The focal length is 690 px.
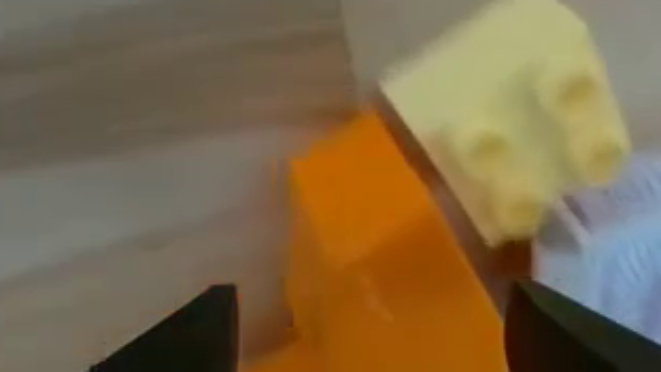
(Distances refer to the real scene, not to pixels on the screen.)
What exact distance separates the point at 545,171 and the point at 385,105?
30mm

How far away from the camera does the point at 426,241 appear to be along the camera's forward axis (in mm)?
109

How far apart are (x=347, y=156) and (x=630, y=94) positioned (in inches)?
2.50

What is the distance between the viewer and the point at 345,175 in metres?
0.12

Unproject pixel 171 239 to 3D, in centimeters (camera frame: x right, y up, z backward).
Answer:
(-3.1, -1.0, -13.2)

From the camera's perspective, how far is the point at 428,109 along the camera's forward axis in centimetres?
11.0

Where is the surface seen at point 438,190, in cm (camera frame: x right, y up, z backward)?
(1.9, -0.1, -12.3)

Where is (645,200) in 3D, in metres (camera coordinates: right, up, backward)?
(0.063, -0.003, -0.140)

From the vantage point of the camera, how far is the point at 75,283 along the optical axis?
0.13 m

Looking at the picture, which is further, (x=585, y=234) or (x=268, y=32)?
(x=585, y=234)

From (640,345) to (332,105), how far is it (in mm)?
65

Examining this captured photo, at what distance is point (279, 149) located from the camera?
127mm

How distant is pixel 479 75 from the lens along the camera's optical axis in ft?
0.35

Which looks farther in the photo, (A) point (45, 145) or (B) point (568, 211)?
(B) point (568, 211)

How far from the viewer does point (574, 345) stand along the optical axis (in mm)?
83

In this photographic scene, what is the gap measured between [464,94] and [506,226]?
0.03 metres

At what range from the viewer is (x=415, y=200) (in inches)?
4.29

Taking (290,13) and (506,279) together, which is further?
(506,279)

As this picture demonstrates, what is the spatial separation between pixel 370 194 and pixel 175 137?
0.04 meters

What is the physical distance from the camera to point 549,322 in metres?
0.09

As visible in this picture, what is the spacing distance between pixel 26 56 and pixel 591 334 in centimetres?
9.0
